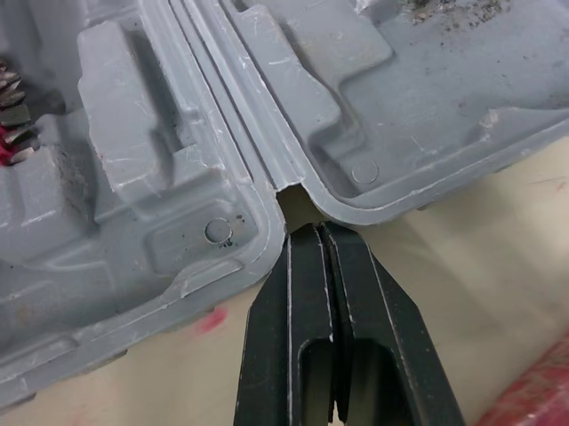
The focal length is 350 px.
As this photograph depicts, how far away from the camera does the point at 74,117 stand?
12.9 centimetres

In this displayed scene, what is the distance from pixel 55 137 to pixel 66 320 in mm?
66

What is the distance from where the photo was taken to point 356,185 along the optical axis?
10.2cm

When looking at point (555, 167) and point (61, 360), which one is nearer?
point (61, 360)

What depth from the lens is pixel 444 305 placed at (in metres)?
0.11

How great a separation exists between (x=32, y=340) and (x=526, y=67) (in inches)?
6.50

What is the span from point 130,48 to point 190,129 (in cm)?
3.7

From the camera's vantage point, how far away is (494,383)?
0.10 m

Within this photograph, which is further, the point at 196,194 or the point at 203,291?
the point at 196,194

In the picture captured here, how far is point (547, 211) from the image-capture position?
0.377 ft

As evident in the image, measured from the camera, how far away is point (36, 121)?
0.13m

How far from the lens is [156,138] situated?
10.8 cm

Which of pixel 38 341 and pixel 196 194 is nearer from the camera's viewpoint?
pixel 38 341

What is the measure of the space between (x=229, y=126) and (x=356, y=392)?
2.94 inches

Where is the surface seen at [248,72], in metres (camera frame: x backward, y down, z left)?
(-0.104, -0.042, 0.011)

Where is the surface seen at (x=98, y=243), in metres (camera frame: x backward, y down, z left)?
(-0.112, 0.010, 0.061)

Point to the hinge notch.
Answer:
(299, 199)

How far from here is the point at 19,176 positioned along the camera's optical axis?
0.357 feet
